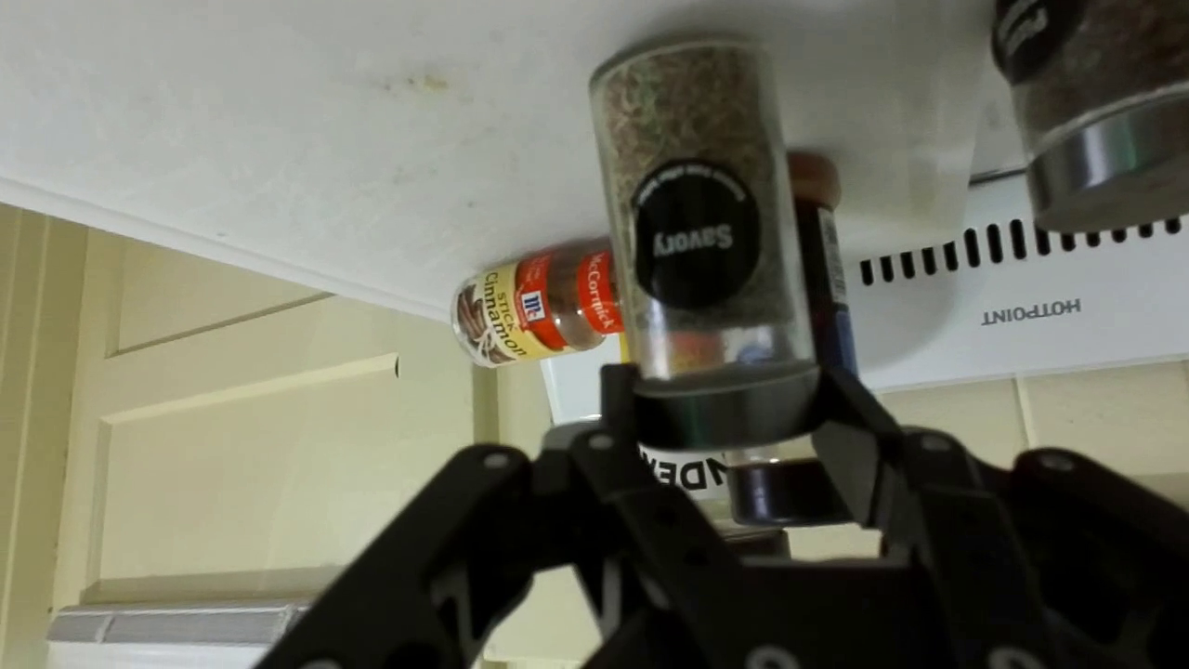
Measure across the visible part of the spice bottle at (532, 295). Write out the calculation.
Actual size ≈ 4.3 cm
Edge pixels: (525, 259), (546, 357)
Size in the image = √((546 - 525)² + (357 - 259)²) = 100 px
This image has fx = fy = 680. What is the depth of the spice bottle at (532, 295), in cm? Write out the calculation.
Depth = focal length × actual size / size in the image = 680 × 4.3 / 100 = 29.2 cm
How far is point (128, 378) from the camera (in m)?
1.092
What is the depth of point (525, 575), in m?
0.119
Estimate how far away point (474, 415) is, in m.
0.591
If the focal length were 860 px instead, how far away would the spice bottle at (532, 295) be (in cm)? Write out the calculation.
Depth = focal length × actual size / size in the image = 860 × 4.3 / 100 = 37.0 cm
